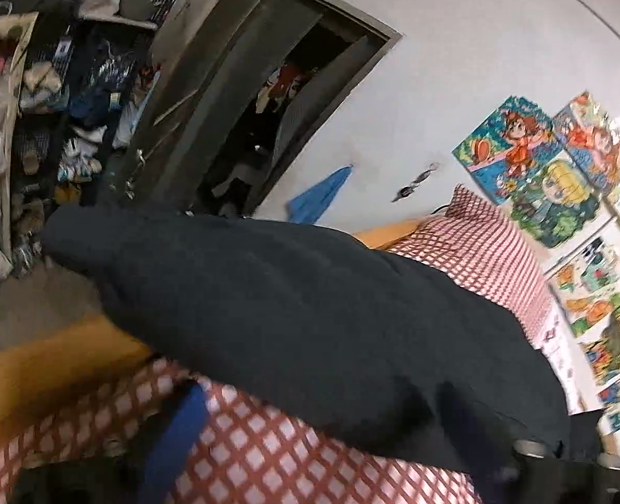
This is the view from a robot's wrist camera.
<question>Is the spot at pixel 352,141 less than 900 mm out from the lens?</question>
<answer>no</answer>
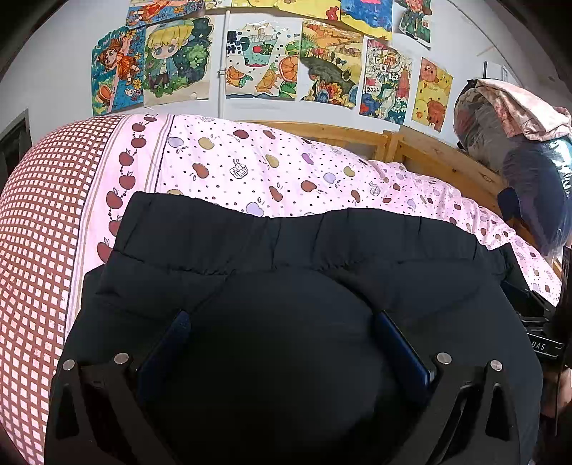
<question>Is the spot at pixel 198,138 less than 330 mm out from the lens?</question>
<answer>yes</answer>
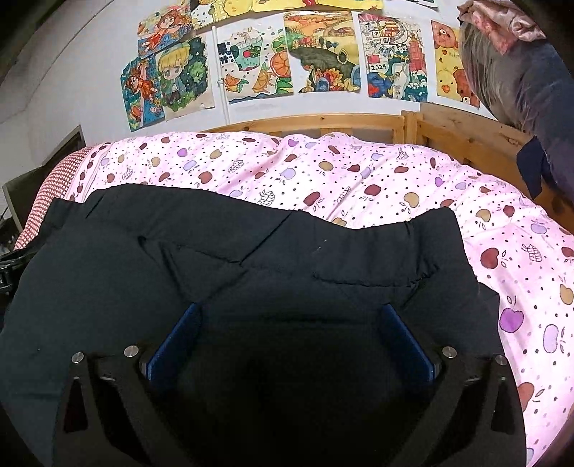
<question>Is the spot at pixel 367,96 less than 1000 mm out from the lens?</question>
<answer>yes</answer>
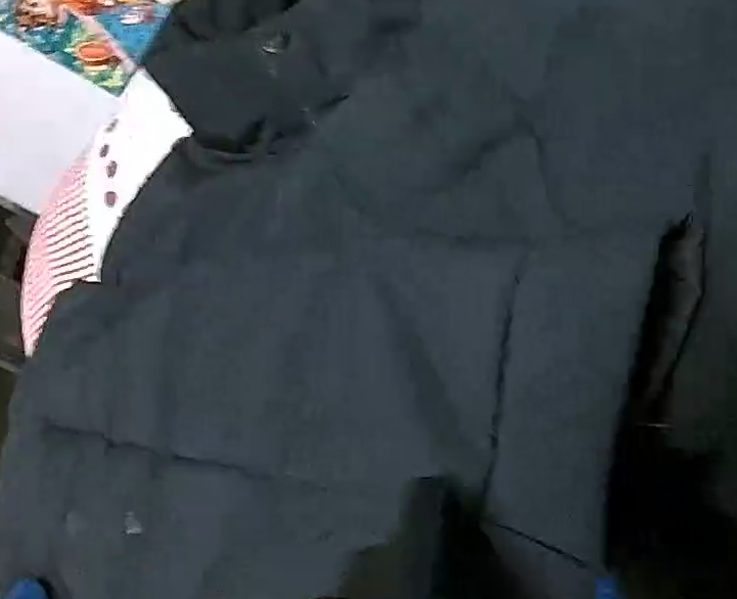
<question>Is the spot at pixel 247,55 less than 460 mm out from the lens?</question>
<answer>yes</answer>
